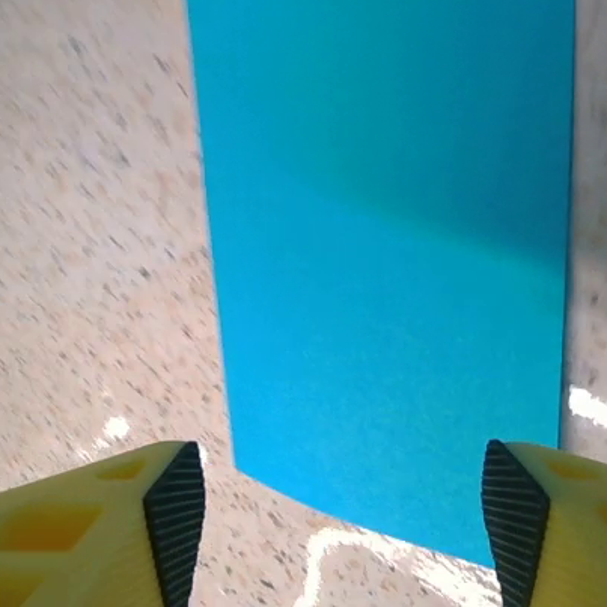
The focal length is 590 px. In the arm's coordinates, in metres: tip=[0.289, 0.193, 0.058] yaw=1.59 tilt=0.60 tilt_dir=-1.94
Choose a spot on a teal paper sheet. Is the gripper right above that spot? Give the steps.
Teal paper sheet: at (384, 27)
Going straight down, the gripper lands at: (462, 357)
Gap right in the image ≈ -0.020 m
Gap up in the image ≈ 0.071 m
Image right, in the arm's axes = (cos(yaw), sin(yaw)) = (cos(1.59), sin(1.59)) = (-0.019, 1.000)
Image up, in the arm's axes = (-sin(yaw), cos(yaw)) = (-1.000, -0.019)
Move = gap right * image right + gap up * image up = -0.020 * (-0.019, 1.000) + 0.071 * (-1.000, -0.019) = (-0.071, -0.021) m
New position = tip + move = (0.289, 0.193) + (-0.071, -0.021) = (0.218, 0.172) m
Distance to move = sqrt((-0.071)^2 + (-0.021)^2) = 0.074 m
Lined up (within 0.02 m)? 0.074 >= 0.02, so no
